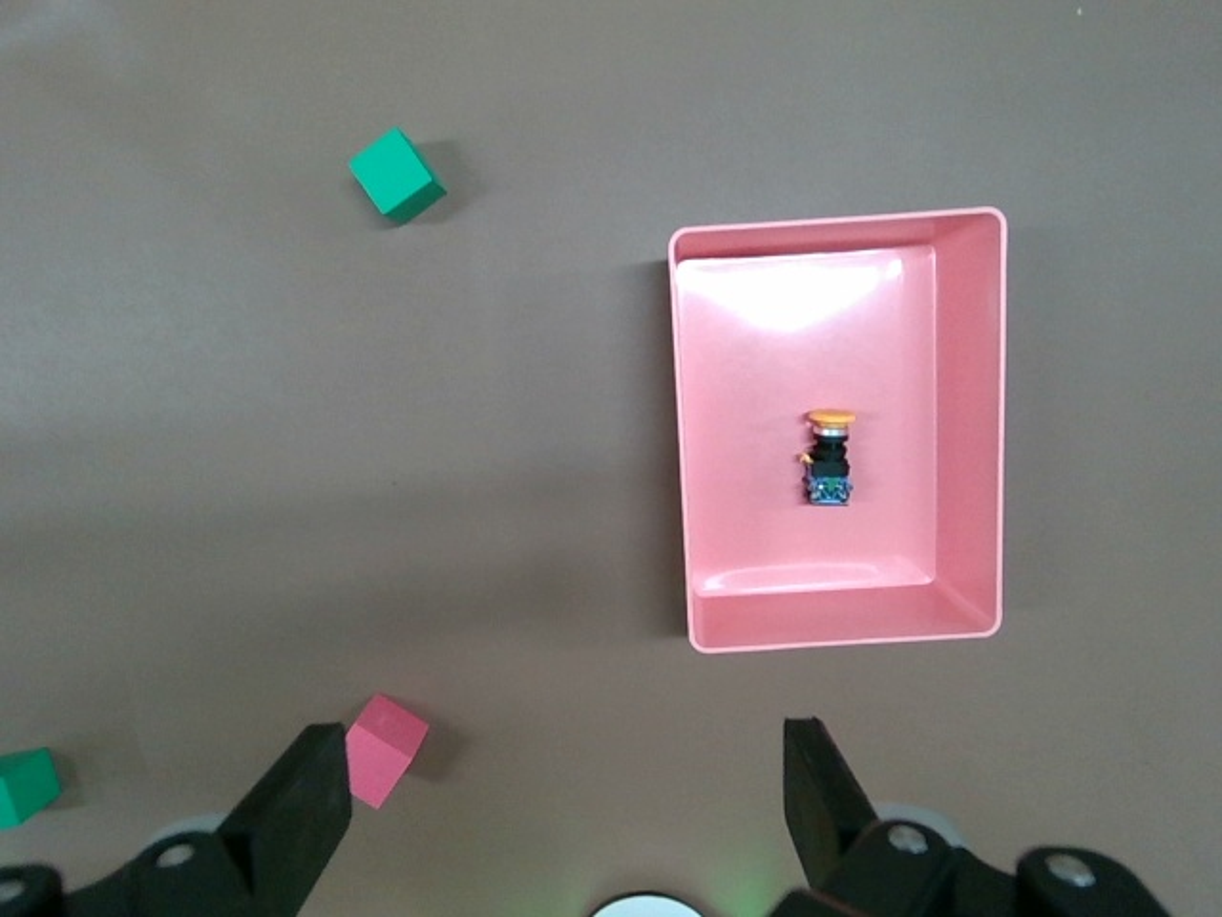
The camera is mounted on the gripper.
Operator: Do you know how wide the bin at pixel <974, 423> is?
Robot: Around 25.6 cm.
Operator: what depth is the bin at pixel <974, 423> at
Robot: Around 58.6 cm.
